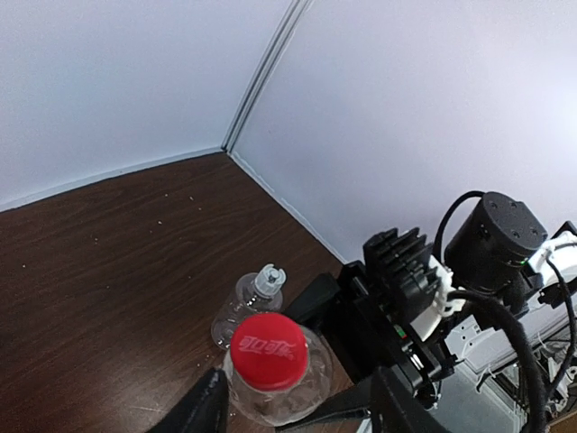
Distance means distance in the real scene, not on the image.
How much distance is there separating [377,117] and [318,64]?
20.3 centimetres

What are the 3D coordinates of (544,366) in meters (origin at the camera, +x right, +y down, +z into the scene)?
(1.031, 0.588, 0.879)

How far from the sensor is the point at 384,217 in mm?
725

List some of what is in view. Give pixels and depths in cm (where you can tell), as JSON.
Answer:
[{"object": "red cap", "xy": [269, 350], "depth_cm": 10.5}, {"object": "wider unlabelled bottle", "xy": [248, 308]}]

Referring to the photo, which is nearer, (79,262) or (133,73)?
(79,262)

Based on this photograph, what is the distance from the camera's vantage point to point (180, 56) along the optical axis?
0.53 metres

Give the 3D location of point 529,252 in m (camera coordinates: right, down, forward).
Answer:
(0.151, 0.017, 0.157)

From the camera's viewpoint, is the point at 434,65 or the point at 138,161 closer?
the point at 434,65

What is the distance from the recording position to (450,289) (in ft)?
0.45

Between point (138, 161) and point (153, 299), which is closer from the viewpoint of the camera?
point (153, 299)

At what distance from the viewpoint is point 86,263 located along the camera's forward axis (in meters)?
0.42

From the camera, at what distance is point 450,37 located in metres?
0.50

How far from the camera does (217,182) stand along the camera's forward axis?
29.29 inches

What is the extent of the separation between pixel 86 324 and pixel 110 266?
11.6cm

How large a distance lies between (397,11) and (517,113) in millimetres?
344

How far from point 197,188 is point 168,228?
0.529 feet

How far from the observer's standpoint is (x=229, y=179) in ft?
2.54

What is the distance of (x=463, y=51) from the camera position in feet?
1.64
